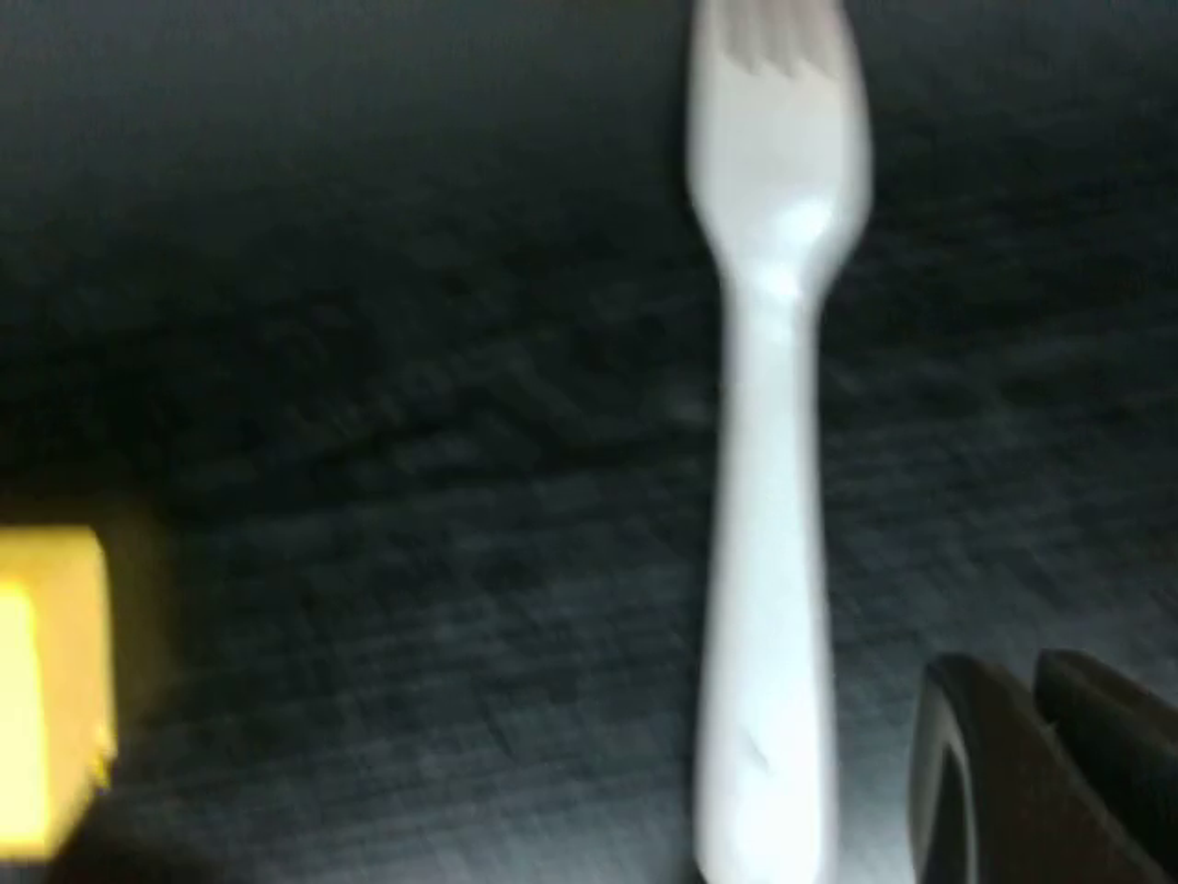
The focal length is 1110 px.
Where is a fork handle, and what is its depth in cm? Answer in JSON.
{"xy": [766, 792], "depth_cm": 21.0}
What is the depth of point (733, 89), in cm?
20.5
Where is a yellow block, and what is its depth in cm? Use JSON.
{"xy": [56, 617], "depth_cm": 16.8}
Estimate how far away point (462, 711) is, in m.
0.211
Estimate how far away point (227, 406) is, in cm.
20.1
